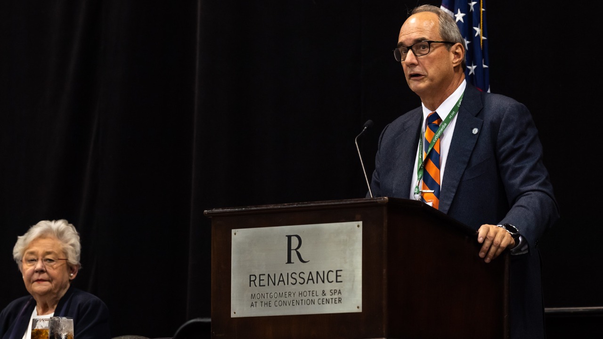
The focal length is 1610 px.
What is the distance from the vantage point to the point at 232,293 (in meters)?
4.18

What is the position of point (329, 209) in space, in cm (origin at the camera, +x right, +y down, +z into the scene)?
(7, 10, 395)

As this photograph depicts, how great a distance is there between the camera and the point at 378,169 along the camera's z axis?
5691mm

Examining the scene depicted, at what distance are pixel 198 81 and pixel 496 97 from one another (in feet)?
11.2

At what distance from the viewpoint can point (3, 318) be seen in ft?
26.2

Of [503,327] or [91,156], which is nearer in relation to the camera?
[503,327]

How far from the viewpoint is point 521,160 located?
4887mm

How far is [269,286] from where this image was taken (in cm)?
407

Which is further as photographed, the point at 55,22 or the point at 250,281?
the point at 55,22

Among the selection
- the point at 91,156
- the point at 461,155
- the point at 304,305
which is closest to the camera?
the point at 304,305

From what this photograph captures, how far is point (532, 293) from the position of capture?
4.77 m

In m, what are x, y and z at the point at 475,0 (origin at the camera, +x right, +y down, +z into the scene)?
(0.79, -0.77, 7.28)

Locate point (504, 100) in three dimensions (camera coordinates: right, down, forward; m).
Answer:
(0.65, -0.22, 5.12)

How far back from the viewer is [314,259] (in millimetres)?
3963

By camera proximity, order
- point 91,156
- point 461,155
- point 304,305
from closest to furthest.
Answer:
point 304,305 < point 461,155 < point 91,156

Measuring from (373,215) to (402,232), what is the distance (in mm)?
90

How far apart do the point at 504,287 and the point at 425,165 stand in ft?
2.63

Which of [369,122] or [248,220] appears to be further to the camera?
[369,122]

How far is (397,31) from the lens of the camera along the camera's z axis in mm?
7934

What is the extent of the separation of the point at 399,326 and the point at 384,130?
7.07 feet

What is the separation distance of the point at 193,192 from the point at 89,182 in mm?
897

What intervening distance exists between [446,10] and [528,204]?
2.75m

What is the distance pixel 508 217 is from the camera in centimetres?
457
